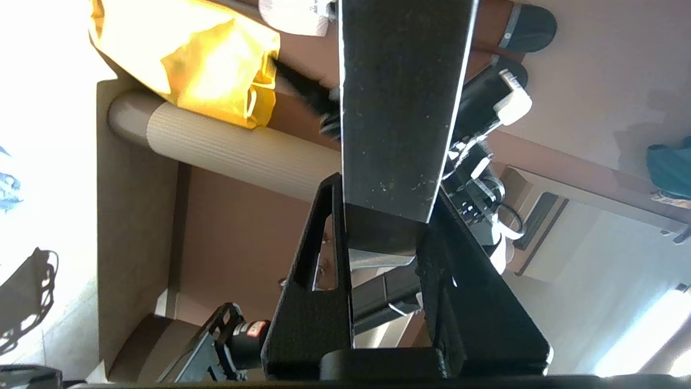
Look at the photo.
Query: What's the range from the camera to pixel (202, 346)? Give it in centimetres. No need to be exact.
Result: 56 centimetres
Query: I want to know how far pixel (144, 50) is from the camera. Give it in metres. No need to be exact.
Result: 0.68 metres
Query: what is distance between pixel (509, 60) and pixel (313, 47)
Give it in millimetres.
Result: 502 millimetres
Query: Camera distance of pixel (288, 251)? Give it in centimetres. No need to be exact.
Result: 117 centimetres
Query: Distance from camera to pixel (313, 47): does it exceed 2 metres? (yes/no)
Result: No
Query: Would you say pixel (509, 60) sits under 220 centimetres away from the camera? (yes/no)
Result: Yes
